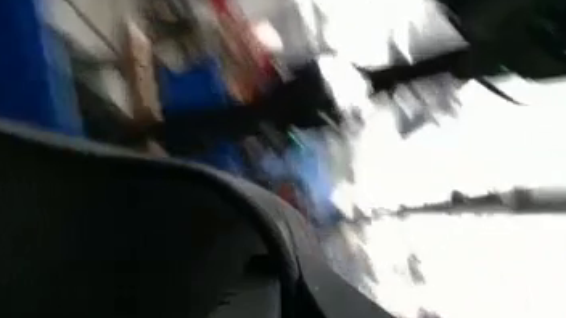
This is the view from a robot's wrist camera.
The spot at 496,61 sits 33 cm from the camera.
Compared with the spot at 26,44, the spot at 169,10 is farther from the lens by 513 cm.
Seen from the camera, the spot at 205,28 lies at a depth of 544 cm.
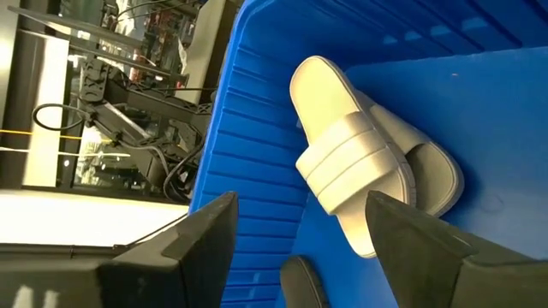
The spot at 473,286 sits 6 cm from the camera.
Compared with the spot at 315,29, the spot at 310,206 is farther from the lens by 13 cm.
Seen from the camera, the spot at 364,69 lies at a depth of 44 cm.
